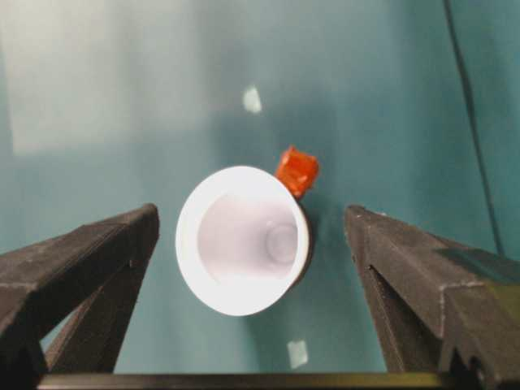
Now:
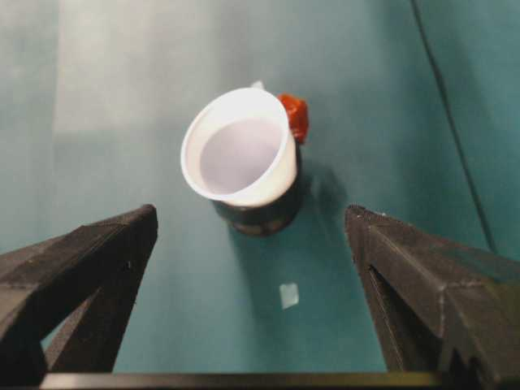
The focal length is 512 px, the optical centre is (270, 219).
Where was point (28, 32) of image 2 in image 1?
out of view
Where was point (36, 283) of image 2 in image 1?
on the gripper
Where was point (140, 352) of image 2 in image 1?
out of view
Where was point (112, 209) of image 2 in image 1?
hidden
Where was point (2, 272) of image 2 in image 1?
on the gripper
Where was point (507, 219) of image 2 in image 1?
out of view
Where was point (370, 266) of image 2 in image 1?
on the gripper
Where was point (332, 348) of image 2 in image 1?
out of view
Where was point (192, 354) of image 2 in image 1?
out of view
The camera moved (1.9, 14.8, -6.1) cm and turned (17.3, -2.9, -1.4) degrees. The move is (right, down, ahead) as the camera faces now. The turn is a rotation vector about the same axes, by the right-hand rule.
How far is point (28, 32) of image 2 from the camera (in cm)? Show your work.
Match in image 1: out of view, so can't triangulate
Depth by eye ~ 50.2 cm
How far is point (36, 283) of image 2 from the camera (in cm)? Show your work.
Match in image 1: it moves with the camera, so can't triangulate
Depth by eye ~ 6.8 cm
